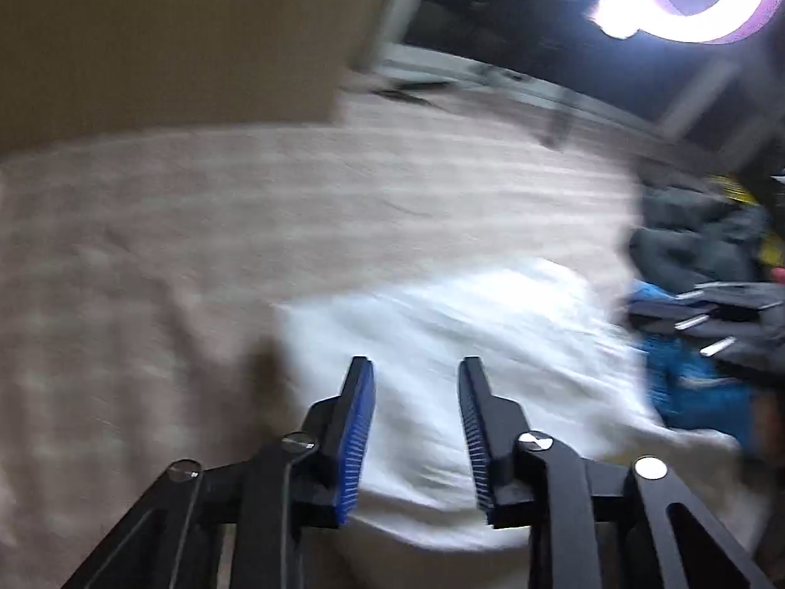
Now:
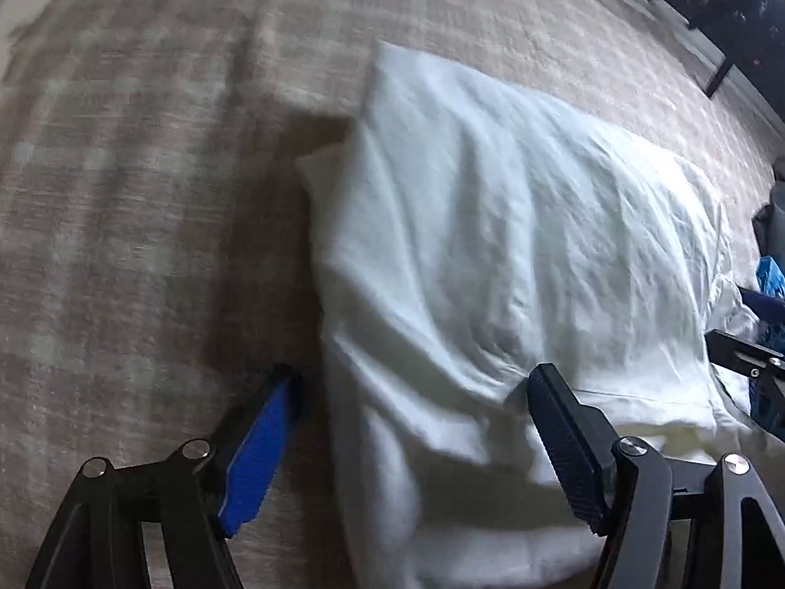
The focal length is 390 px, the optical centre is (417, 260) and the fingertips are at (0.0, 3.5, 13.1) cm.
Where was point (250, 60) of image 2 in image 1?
[186, 331]
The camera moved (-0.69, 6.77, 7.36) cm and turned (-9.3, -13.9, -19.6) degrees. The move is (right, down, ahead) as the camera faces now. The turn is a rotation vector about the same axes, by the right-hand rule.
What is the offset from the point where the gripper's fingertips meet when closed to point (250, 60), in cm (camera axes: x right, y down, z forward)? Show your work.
Same point in image 1: (186, 331)
Lens distortion: too large to triangulate
Depth by eye ≈ 16.9 cm
Right of the camera ≈ -8.7 cm
Down from the camera ≈ -10.4 cm
From the fingertips = (right, down, depth) − fingertips = (-8.7, -10.4, 16.9) − (0.0, 3.5, 13.1) = (-8.7, -13.9, 3.8) cm
If I closed now, would that point be between the fingertips? no
